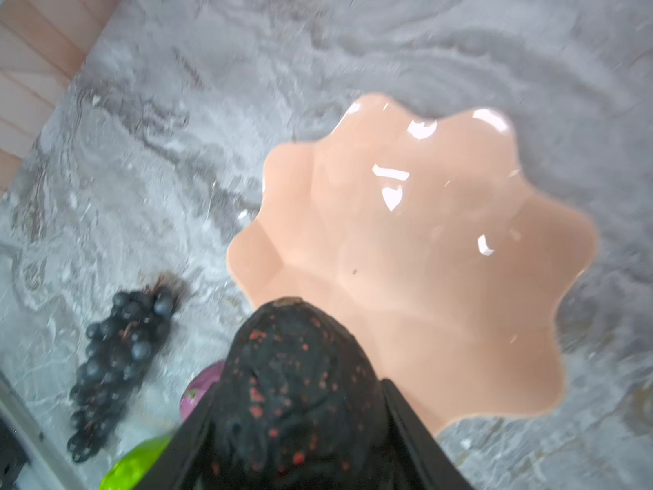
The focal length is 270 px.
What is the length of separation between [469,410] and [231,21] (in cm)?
53.4

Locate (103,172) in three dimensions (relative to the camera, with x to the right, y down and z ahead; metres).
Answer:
(-0.346, -0.106, 0.386)

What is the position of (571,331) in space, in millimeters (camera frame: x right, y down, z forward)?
(187, 62, 235)

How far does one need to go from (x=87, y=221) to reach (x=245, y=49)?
33.3cm

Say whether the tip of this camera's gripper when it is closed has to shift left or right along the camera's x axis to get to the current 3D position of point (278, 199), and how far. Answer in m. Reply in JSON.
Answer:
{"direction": "left", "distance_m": 0.036}

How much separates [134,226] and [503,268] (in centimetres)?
41.5

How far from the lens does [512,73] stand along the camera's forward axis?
29.5 centimetres

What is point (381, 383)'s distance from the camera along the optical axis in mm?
79

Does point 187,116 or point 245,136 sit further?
point 187,116

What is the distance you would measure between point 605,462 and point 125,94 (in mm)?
679

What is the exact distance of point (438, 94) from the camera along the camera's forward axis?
30.5 cm

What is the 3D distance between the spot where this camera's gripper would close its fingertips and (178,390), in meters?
0.26

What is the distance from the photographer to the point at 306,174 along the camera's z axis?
10.36 inches

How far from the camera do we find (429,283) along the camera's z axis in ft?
0.83

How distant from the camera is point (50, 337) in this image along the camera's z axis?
1.092 ft

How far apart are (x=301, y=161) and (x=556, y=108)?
0.24 meters

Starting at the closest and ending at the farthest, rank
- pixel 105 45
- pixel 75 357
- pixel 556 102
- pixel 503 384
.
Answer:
pixel 503 384 < pixel 556 102 < pixel 75 357 < pixel 105 45

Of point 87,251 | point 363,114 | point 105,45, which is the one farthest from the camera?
point 105,45

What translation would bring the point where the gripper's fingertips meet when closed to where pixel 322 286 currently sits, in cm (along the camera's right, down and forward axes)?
(0.6, -1.1, 17.3)

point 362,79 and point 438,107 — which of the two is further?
point 362,79

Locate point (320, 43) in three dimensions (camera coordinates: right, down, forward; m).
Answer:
(-0.010, -0.247, 0.356)

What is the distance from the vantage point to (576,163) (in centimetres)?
26.4

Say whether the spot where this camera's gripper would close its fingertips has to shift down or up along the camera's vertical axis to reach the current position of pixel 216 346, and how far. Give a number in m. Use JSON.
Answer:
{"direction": "down", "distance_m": 0.054}

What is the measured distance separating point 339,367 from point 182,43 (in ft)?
1.78

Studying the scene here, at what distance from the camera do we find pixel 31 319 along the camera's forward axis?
0.35 meters

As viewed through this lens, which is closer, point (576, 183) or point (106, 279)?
point (576, 183)

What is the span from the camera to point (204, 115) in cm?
37.0
